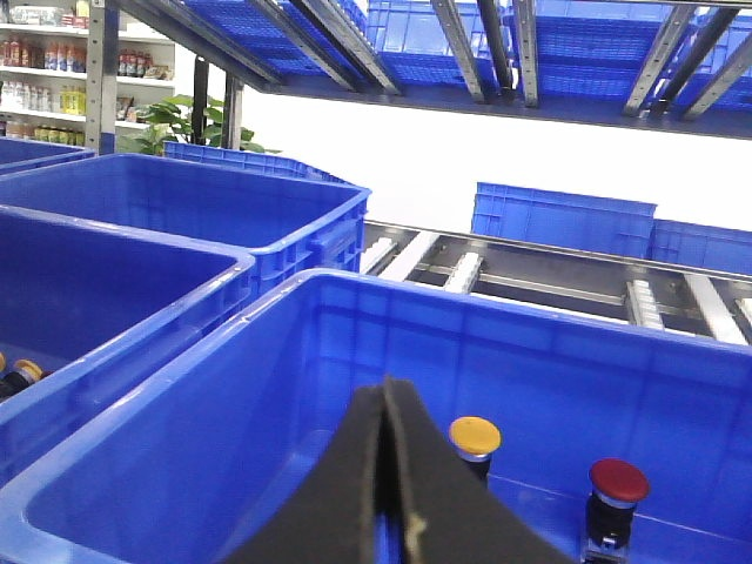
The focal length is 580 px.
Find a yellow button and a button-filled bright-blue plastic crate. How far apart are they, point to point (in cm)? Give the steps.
Yellow button: at (476, 435), depth ≈ 43.2 cm
Button-filled bright-blue plastic crate: at (612, 226), depth ≈ 139.1 cm
Difference in the image plane ≈ 54.6 cm
Depth difference = 139.1 − 43.2 = 95.9 cm
Straight-line distance = √(difference in the image plane² + depth difference²) = √(54.6² + 95.9²) = 110.4 cm
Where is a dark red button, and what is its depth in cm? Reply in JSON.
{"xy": [615, 476], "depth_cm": 40.6}
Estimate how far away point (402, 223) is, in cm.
119.9
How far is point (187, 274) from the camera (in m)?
0.535
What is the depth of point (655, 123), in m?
1.890
